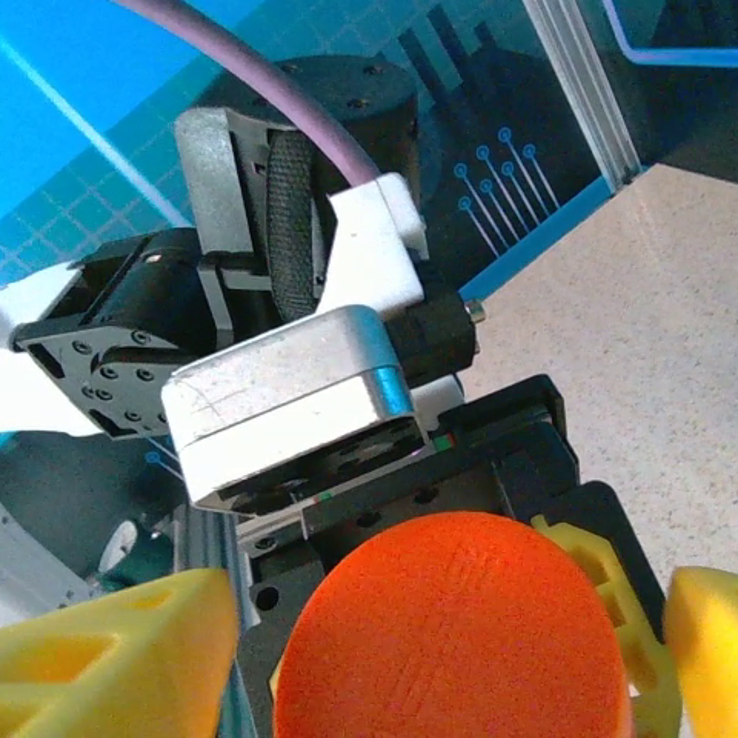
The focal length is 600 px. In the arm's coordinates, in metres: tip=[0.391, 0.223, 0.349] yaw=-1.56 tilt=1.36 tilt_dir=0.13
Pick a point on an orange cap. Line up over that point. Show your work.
Orange cap: at (457, 626)
Going straight down, the gripper lands at: (449, 598)
Offset right in the picture ~ 0.003 m
Offset up in the picture ~ -0.007 m
Picture right, in the arm's axes = (cos(yaw), sin(yaw)) = (cos(-1.56), sin(-1.56)) = (0.011, -1.000)
Picture up, in the arm's axes = (-sin(yaw), cos(yaw)) = (1.000, 0.011)
Move = offset right * picture right + offset up * picture up = 0.003 * (0.011, -1.000) + (-0.007) * (1.000, 0.011) = (-0.007, -0.003) m
New position = tip + move = (0.391, 0.223) + (-0.007, -0.003) = (0.384, 0.220) m
Length of the move = sqrt((-0.007)**2 + (-0.003)**2) = 0.008 m
Lined up before moving (within 0.02 m)? 0.008 < 0.02, so yes
